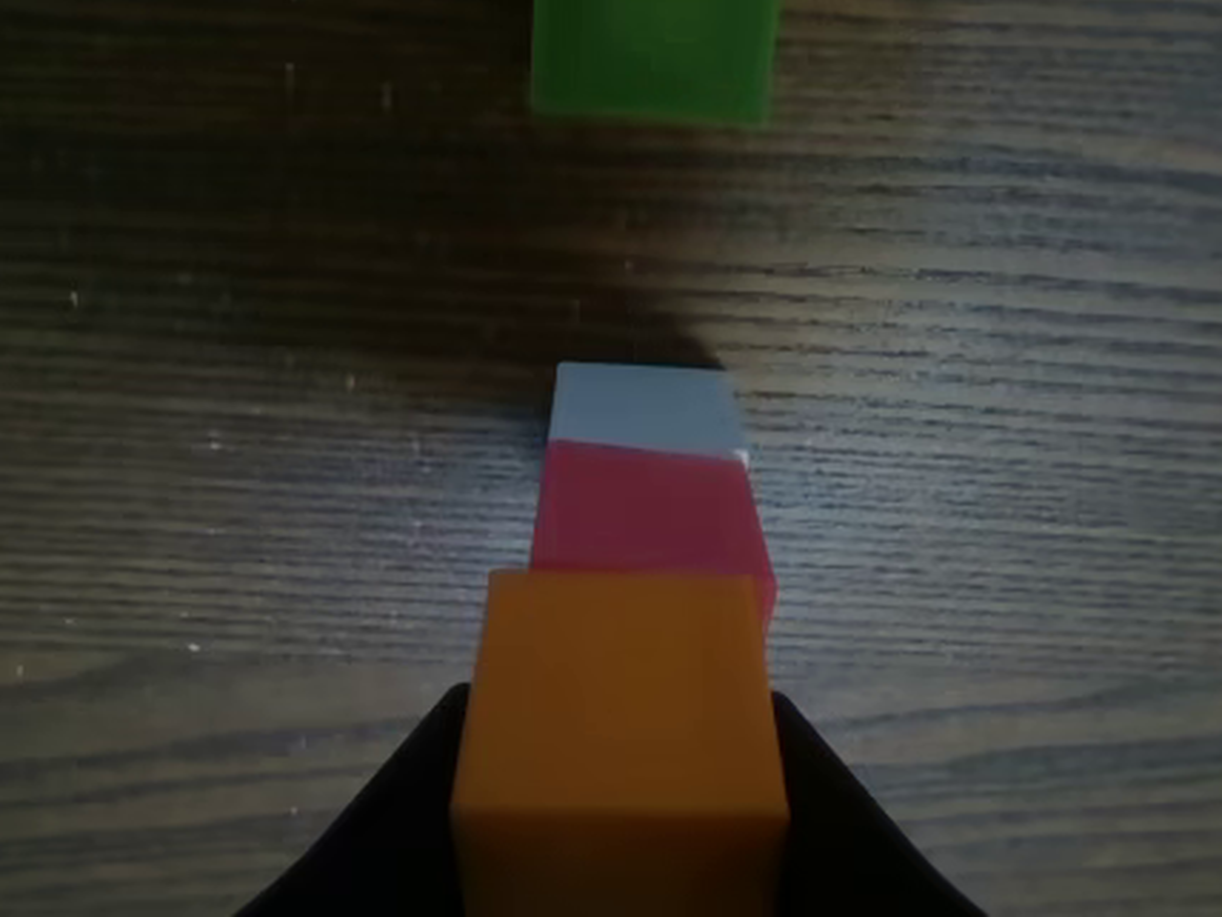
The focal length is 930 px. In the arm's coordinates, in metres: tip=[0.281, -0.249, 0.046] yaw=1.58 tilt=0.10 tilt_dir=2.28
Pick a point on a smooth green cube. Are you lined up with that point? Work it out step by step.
Smooth green cube: at (658, 4)
Where the gripper would land: (601, 486)
Gap right in the picture ≈ 0.007 m
Gap up in the picture ≈ 0.071 m
Picture right, in the arm's axes = (cos(yaw), sin(yaw)) = (cos(1.58), sin(1.58)) = (-0.009, 1.000)
Picture up, in the arm's axes = (-sin(yaw), cos(yaw)) = (-1.000, -0.009)
Move = gap right × picture right + gap up × picture up = 0.007 × (-0.009, 1.000) + 0.071 × (-1.000, -0.009) = (-0.071, 0.006) m
New position = tip + move = (0.281, -0.249) + (-0.071, 0.006) = (0.210, -0.243) m
Length of the move = √((-0.071)² + 0.006²) = 0.071 m
Lined up (within 0.02 m)? 0.071 ≥ 0.02, so no
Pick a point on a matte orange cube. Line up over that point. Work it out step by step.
Matte orange cube: at (620, 727)
Where the gripper would land: (601, 486)
Gap right in the picture ≈ 0.001 m
Gap up in the picture ≈ 0.016 m (as if seen from straight overhead; perspective puts the point's pixel below the landing spot)
Picture right, in the arm's axes = (cos(yaw), sin(yaw)) = (cos(1.58), sin(1.58)) = (-0.009, 1.000)
Picture up, in the arm's axes = (-sin(yaw), cos(yaw)) = (-1.000, -0.009)
Move = gap right × picture right + gap up × picture up = 0.001 × (-0.009, 1.000) + 0.016 × (-1.000, -0.009) = (-0.016, 0.001) m
New position = tip + move = (0.281, -0.249) + (-0.016, 0.001) = (0.265, -0.248) m
Length of the move = √((-0.016)² + 0.001²) = 0.016 m
Lined up already (within 0.02 m)? 0.016 < 0.02, so yes
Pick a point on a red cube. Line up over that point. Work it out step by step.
Red cube: at (655, 524)
Where the gripper would land: (601, 486)
Gap right in the picture ≈ 0.006 m
Gap up in the picture ≈ 0.016 m (as if seen from straight overhead; perspective puts the point's pixel below the landing spot)
Picture right, in the arm's axes = (cos(yaw), sin(yaw)) = (cos(1.58), sin(1.58)) = (-0.009, 1.000)
Picture up, in the arm's axes = (-sin(yaw), cos(yaw)) = (-1.000, -0.009)
Move = gap right × picture right + gap up × picture up = 0.006 × (-0.009, 1.000) + 0.016 × (-1.000, -0.009) = (-0.016, 0.006) m
New position = tip + move = (0.281, -0.249) + (-0.016, 0.006) = (0.265, -0.243) m
Length of the move = √((-0.016)² + 0.006²) = 0.017 m
Lined up already (within 0.02 m)? 0.017 < 0.02, so yes
